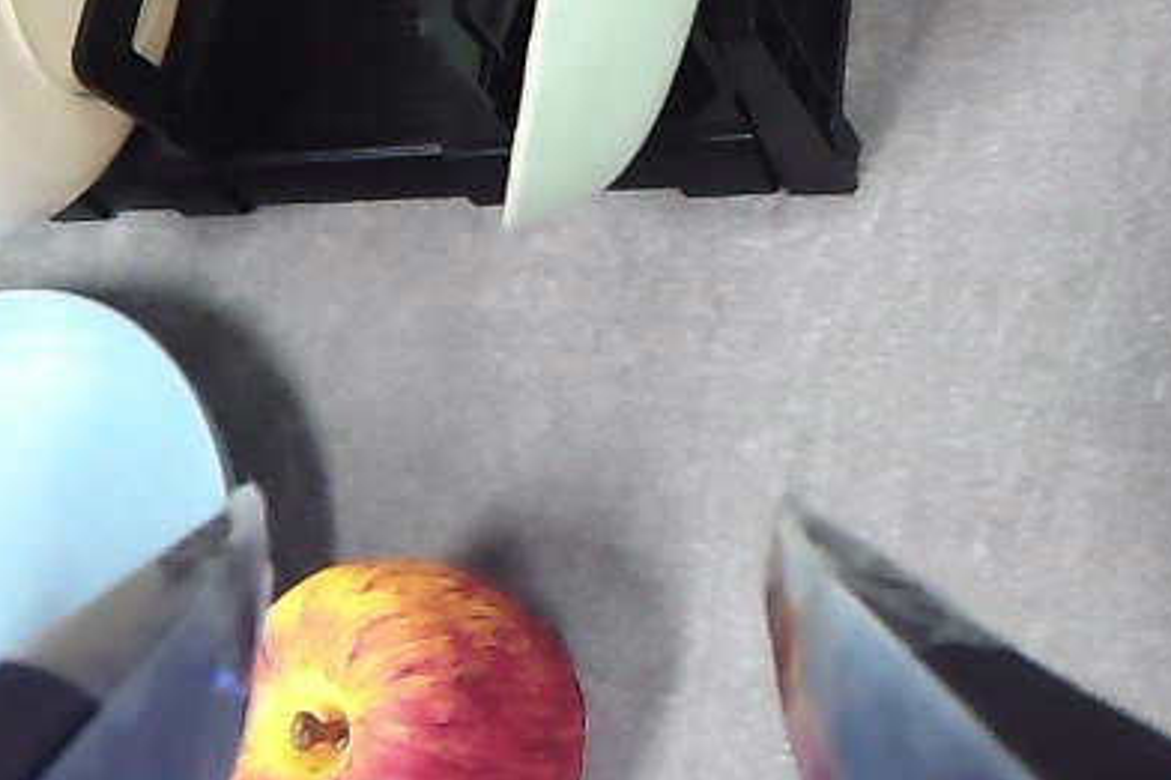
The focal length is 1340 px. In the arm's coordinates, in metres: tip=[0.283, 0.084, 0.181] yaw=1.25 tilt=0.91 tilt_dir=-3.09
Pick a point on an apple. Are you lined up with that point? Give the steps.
Apple: pixel (410, 745)
Where the gripper would land if lowered straight down: (863, 744)
Gap right in the image ≈ -0.069 m
Gap up in the image ≈ -0.004 m
Image right, in the arm's axes = (cos(yaw), sin(yaw)) = (cos(1.25), sin(1.25)) = (0.315, 0.949)
Image up, in the arm's axes = (-sin(yaw), cos(yaw)) = (-0.949, 0.315)
Move = gap right × image right + gap up × image up = -0.069 × (0.315, 0.949) + (-0.004) × (-0.949, 0.315) = (-0.018, -0.067) m
Goal = tip + move = (0.283, 0.084) + (-0.018, -0.067) = (0.265, 0.017) m
Length of the move = √((-0.018)² + (-0.067)²) = 0.069 m
Lined up (within 0.02 m)? 0.069 ≥ 0.02, so no
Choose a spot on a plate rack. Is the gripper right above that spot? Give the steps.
Plate rack: pixel (321, 16)
Where the gripper would land if lowered straight down: (863, 744)
Gap right in the image ≈ -0.133 m
Gap up in the image ≈ 0.208 m
Image right, in the arm's axes = (cos(yaw), sin(yaw)) = (cos(1.25), sin(1.25)) = (0.315, 0.949)
Image up, in the arm's axes = (-sin(yaw), cos(yaw)) = (-0.949, 0.315)
Move = gap right × image right + gap up × image up = -0.133 × (0.315, 0.949) + 0.208 × (-0.949, 0.315) = (-0.239, -0.061) m
Goal = tip + move = (0.283, 0.084) + (-0.239, -0.061) = (0.044, 0.023) m
Length of the move = √((-0.239)² + (-0.061)²) = 0.247 m
Lined up (within 0.02 m)? 0.247 ≥ 0.02, so no
